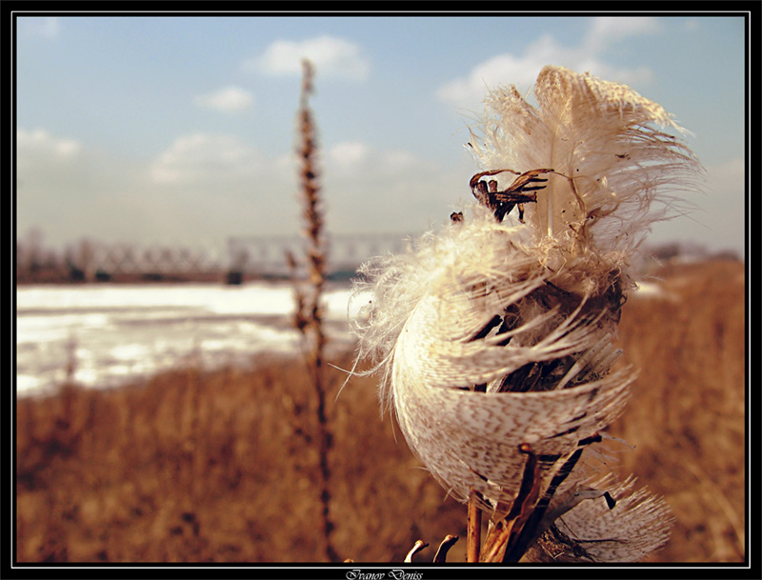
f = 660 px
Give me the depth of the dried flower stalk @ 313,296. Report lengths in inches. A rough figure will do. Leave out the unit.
26

